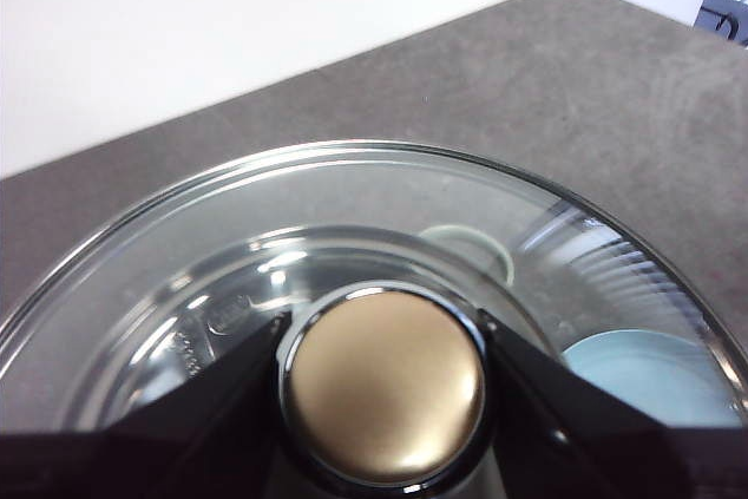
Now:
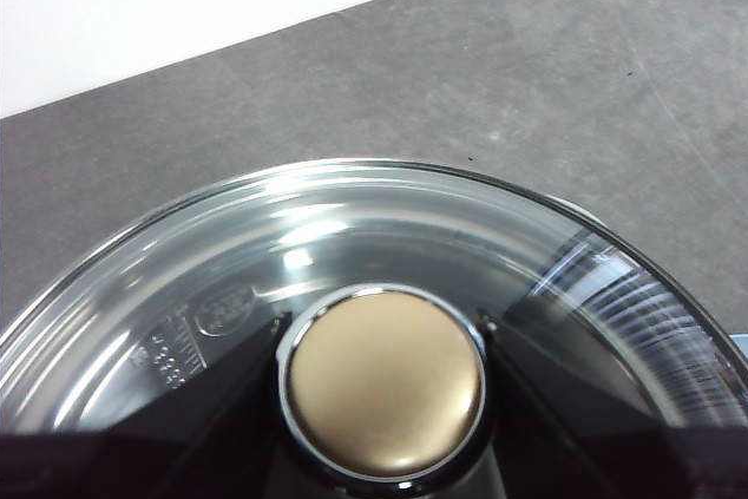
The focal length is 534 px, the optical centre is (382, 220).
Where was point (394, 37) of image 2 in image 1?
[367, 89]
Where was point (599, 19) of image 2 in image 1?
[542, 70]
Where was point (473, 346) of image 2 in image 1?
moved
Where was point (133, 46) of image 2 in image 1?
[144, 103]
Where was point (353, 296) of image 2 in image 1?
moved
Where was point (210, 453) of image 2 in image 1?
on the gripper
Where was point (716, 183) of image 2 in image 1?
[627, 209]
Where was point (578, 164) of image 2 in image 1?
hidden
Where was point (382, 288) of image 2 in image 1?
moved
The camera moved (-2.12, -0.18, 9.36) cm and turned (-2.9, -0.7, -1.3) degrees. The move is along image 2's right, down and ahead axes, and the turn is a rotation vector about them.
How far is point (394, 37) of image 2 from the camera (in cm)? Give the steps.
In image 1: (367, 89)
Lens distortion: small
Without the rotation = (367, 89) rotated by (2.9, 0.7, 1.3) degrees = (377, 60)
Disparity in y = 60 - 37 = 23 px
Pixels from centre = 60 - 220 = -160 px
Depth = (focal length × move down - pixels from centre × move ahead) / disparity = (534 × (-0.18) - (-160) × 9.36) / 23 = (-96.12 - (-1497.6)) / 23 = 1401.48 / 23 = 60.9 cm
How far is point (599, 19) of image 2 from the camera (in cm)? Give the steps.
In image 1: (542, 70)
Lens distortion: small
Without the rotation = (542, 70) rotated by (2.9, 0.7, 1.3) degrees = (555, 44)
Disparity in x = 555 - 599 = -44 px
Pixels from centre = 555 - 382 = 173 px
Depth = (focal length × move right - pixels from centre × move ahead) / disparity = (534 × (-2.12) - 173 × 9.36) / (-44) = (-1132.08 - 1619.28) / (-44) = -2751.36 / (-44) = 62.5 cm
